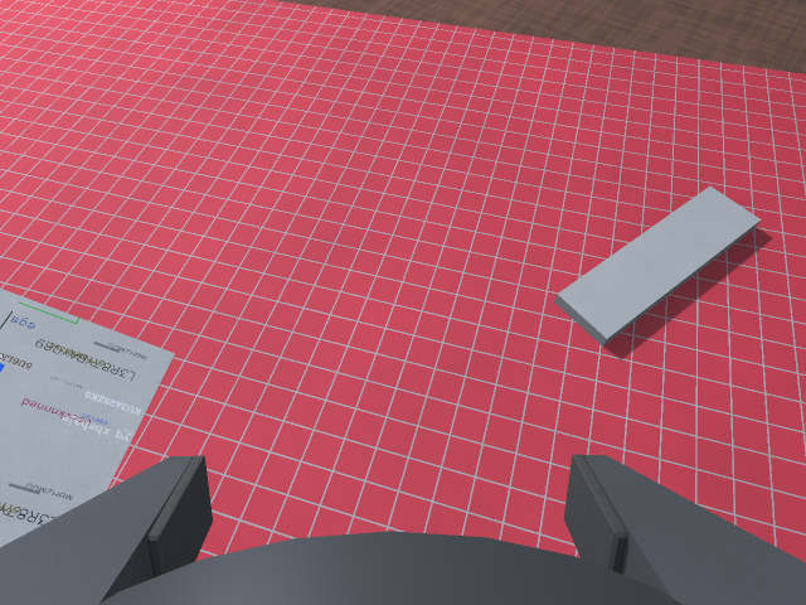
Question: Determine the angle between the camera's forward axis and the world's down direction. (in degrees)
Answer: ~33 deg

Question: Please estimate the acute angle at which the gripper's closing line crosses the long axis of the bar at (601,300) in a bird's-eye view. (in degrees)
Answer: ~36 deg

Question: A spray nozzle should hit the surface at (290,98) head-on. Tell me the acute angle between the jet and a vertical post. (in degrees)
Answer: ~0 deg

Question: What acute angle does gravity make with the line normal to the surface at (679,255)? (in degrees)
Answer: ~0 deg

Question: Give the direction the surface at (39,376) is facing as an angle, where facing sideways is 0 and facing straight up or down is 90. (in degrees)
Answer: ~63 deg

